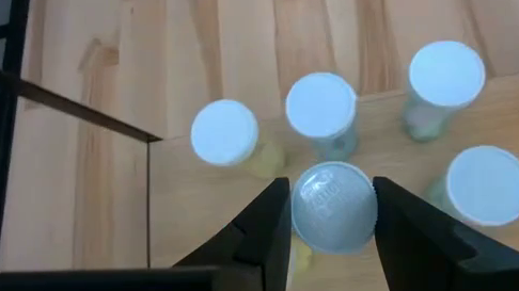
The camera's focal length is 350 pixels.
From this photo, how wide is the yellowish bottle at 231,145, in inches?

roughly 0.9 in

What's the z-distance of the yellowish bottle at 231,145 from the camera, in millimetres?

roughly 133 mm

